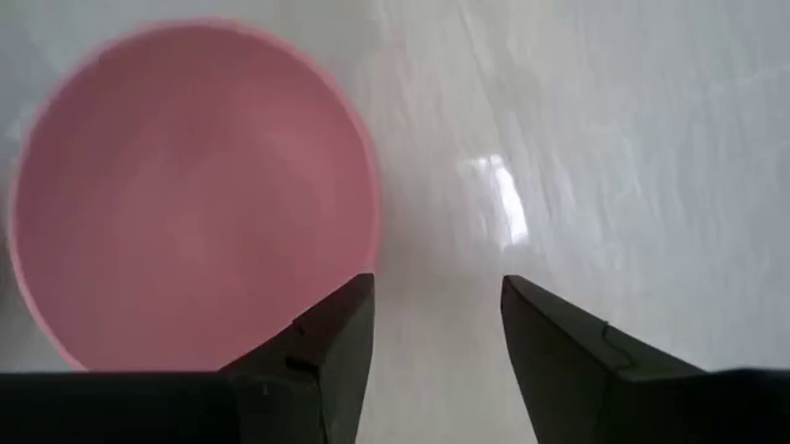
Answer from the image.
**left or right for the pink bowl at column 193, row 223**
Left

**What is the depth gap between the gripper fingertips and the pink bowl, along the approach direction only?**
About 0.114 metres

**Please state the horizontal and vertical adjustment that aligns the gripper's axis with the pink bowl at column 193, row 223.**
Left by 0.128 metres, down by 0.023 metres

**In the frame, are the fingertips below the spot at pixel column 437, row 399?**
No

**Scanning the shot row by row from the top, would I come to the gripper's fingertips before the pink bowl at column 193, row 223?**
No

